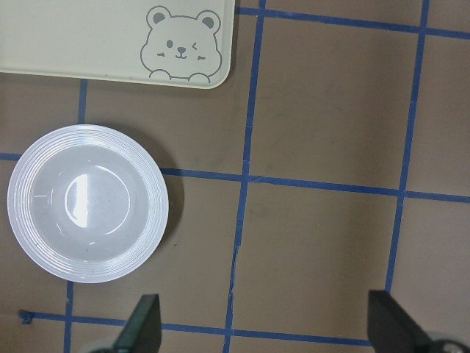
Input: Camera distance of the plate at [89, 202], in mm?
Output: 503mm.
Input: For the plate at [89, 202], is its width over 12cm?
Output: Yes.
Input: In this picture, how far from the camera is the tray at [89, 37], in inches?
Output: 19.1in.
